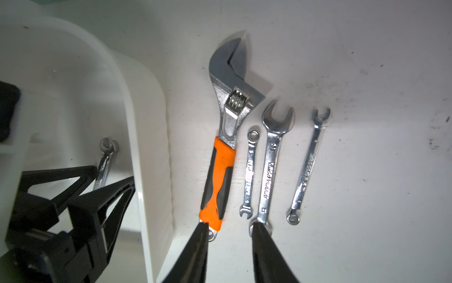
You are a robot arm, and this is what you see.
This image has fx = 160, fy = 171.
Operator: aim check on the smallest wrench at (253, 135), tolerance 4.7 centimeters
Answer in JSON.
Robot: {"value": true}
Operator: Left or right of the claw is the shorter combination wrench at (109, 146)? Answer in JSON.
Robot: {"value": "left"}
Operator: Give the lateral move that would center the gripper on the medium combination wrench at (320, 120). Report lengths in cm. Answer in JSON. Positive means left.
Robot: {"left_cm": -8.6}
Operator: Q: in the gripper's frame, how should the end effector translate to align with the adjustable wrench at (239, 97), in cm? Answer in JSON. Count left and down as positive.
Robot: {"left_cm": -1.0, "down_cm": -5.7}
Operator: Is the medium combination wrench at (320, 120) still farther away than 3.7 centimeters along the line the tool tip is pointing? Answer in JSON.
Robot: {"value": true}
